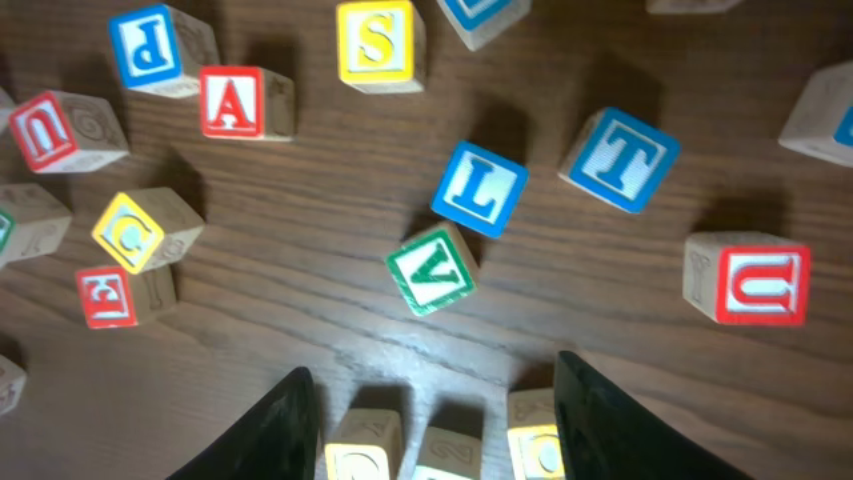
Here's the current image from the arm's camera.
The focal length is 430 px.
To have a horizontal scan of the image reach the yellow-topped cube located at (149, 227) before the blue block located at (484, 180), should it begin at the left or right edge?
left

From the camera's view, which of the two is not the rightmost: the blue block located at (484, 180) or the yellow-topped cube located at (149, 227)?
the yellow-topped cube

